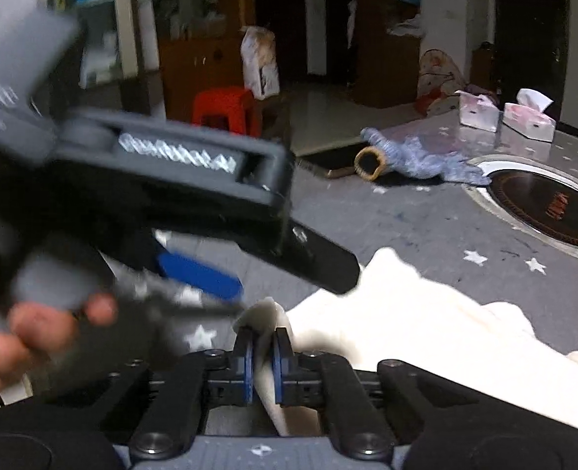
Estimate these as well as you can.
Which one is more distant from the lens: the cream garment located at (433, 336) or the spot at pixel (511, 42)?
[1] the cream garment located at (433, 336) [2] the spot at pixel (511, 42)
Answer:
[2]
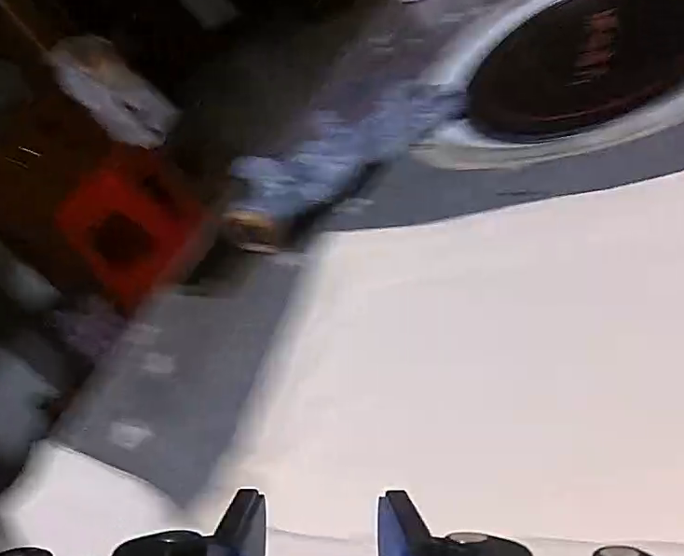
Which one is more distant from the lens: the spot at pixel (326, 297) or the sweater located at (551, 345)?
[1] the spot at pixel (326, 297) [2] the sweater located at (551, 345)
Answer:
[1]
